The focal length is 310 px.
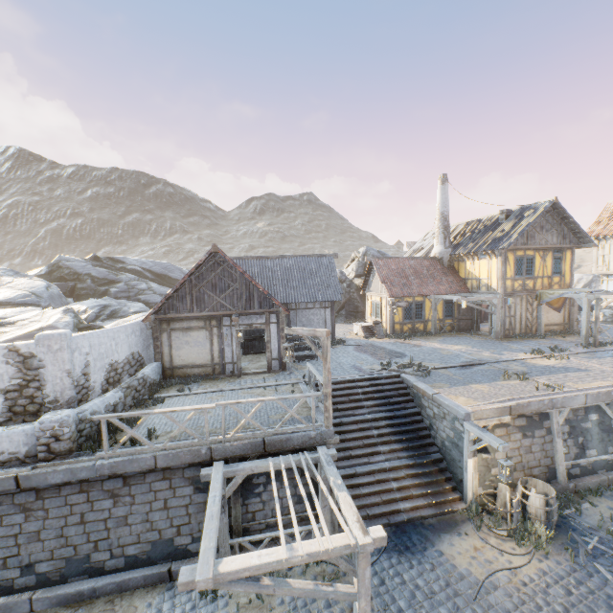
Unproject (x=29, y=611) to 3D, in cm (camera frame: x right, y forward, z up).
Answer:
(-668, 739, -735)

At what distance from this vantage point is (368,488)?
1027 centimetres

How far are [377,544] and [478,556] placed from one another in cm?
504

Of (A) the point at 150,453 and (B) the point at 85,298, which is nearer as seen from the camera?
(A) the point at 150,453

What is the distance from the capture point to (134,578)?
308 inches

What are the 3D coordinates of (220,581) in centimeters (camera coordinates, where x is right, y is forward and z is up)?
(-143, 512, -460)

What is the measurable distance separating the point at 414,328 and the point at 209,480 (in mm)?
18169

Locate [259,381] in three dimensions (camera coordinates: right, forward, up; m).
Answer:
(-2.10, 13.60, -3.34)

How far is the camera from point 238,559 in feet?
17.5

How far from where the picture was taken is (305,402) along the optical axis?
439 inches

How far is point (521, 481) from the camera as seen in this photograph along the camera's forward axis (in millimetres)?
10461

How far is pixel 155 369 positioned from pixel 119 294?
1656 centimetres

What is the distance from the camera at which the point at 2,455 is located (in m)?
7.71

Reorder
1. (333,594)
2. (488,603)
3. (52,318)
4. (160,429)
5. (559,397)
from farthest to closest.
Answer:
(52,318), (559,397), (160,429), (488,603), (333,594)

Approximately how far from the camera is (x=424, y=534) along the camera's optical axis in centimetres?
922

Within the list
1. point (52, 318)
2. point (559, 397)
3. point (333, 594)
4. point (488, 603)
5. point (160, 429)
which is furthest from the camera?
point (52, 318)

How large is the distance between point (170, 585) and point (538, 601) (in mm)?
9047

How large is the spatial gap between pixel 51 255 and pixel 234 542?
93266 mm

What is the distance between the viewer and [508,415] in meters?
10.3

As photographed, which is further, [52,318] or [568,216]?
[568,216]

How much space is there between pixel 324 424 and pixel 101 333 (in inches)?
317

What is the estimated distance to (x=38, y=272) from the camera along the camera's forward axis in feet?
89.2

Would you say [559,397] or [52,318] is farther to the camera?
[52,318]
